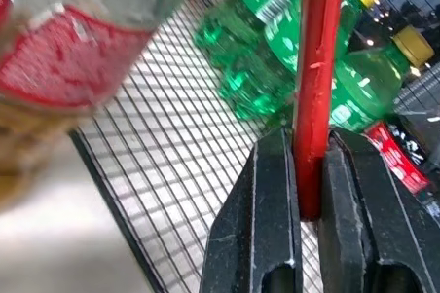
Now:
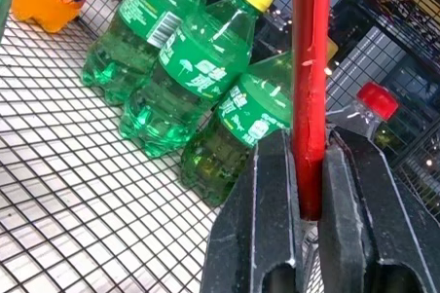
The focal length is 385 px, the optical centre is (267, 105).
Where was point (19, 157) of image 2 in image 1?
[142, 94]
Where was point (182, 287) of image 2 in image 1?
hidden
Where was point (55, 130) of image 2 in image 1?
[168, 79]
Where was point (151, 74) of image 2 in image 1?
[254, 46]
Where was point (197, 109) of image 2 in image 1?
[288, 85]
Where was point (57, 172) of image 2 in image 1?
[167, 114]
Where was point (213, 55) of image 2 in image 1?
hidden
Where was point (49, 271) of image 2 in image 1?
[154, 188]
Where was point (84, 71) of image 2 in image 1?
[196, 33]
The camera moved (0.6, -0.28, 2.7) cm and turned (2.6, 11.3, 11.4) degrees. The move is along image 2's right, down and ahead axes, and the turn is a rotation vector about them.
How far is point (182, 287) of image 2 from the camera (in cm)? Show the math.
In image 1: hidden, so can't triangulate
Depth ≈ 21.4 cm
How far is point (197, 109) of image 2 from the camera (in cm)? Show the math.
In image 1: (288, 85)
Lens distortion: small
Without the rotation = (288, 85) rotated by (-2.6, -11.3, -11.4) degrees = (210, 106)
Disparity in x = 210 − 197 = 13 px
Pixels from centre = 210 − 267 = -57 px
Depth = (focal length × move right − pixels from centre × move ahead) / disparity = (385 × 0.6 − (-57) × 2.7) / 13 = (231 − (-153.9)) / 13 = 384.9 / 13 = 29.6 cm
